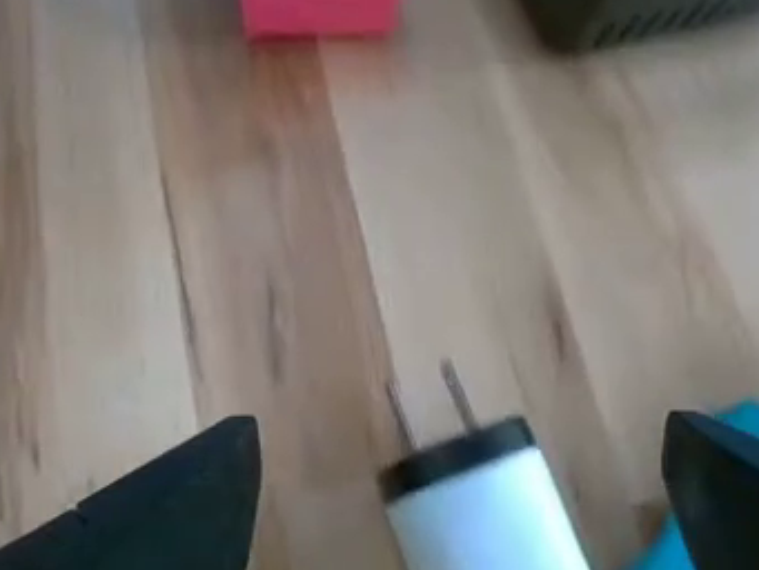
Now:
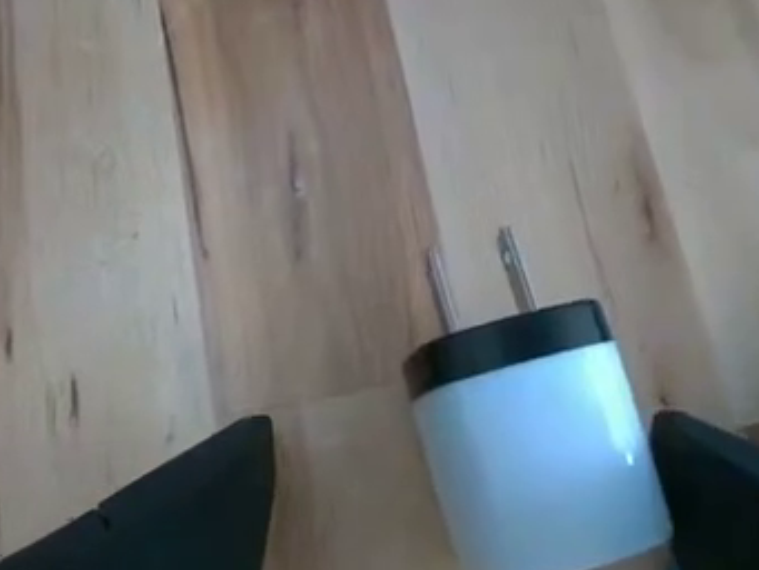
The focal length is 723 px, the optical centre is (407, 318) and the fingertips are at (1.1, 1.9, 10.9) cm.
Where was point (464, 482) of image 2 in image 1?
[433, 565]
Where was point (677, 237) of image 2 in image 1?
[583, 358]
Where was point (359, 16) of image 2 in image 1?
[324, 176]
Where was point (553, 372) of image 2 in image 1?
[496, 477]
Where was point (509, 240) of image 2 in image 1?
[450, 368]
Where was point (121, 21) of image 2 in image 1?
[128, 182]
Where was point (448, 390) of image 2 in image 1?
[417, 496]
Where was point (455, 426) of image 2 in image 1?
[423, 523]
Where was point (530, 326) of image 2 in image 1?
[476, 442]
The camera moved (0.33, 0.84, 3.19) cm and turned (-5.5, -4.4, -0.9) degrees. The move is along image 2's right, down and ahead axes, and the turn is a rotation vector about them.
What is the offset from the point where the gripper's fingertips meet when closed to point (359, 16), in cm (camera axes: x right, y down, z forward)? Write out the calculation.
In image 1: (324, 176)
Lens distortion: small
Corrected for the turn = (324, 176) rotated by (5.5, 4.4, 0.9) degrees = (381, 102)
Disparity in y = 102 − 16 = 86 px
Pixels from centre = 102 − 318 = -216 px
Depth = (focal length × move down − pixels from centre × move ahead) ÷ disparity = (723 × 0.84 − (-216) × 3.19) ÷ 86 = (607.32 − (-689.04)) ÷ 86 = 1296.36 ÷ 86 = 15.1 cm
Right of the camera = (x − centre x) × depth ÷ focal length = (359 − 407) × 15.1 ÷ 723 = -1.0 cm
Down from the camera = (y − centre y) × depth ÷ focal length = (16 − 318) × 15.1 ÷ 723 = -6.3 cm
From the fingertips = (right, down, depth) − fingertips = (-1.0, -6.3, 15.1) − (1.1, 1.9, 10.9) = (-2.1, -8.2, 4.2) cm
Between the fingers? no
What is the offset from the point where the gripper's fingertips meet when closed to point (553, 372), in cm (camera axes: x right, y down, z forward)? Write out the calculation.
In image 1: (496, 477)
Lens distortion: small
Corrected for the turn = (496, 477) rotated by (5.5, 4.4, 0.9) degrees = (549, 409)
Disparity in y = 409 − 372 = 37 px
Pixels from centre = 409 − 318 = 91 px
Depth = (focal length × move down − pixels from centre × move ahead) ÷ disparity = (723 × 0.84 − 91 × 3.19) ÷ 37 = (607.32 − 290.29) ÷ 37 = 317.03 ÷ 37 = 8.6 cm
Right of the camera = (x − centre x) × depth ÷ focal length = (553 − 407) × 8.6 ÷ 723 = 1.7 cm
Down from the camera = (y − centre y) × depth ÷ focal length = (372 − 318) × 8.6 ÷ 723 = 0.6 cm
From the fingertips = (right, down, depth) − fingertips = (1.7, 0.6, 8.6) − (1.1, 1.9, 10.9) = (0.6, -1.3, -2.3) cm
Between the fingers? no
